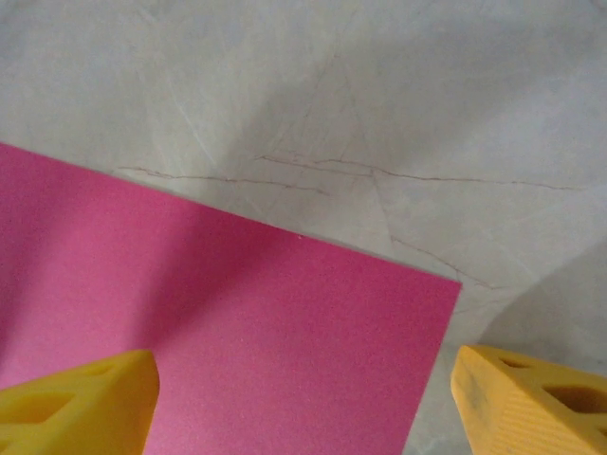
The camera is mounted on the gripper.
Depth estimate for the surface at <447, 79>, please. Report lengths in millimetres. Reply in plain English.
The camera is 85 millimeters from the surface at <447, 79>.
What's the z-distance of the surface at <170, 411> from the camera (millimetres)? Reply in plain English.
It's roughly 120 millimeters from the lens.
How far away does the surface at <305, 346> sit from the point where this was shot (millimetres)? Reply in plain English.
I'd say 104 millimeters.
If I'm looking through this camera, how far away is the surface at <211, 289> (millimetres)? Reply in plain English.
Around 109 millimeters.
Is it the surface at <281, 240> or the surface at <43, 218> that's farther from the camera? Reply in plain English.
It would be the surface at <43, 218>.
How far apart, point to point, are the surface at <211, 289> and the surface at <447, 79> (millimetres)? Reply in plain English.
~83 millimeters
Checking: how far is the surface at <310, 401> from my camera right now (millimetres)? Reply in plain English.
Close to 106 millimeters.
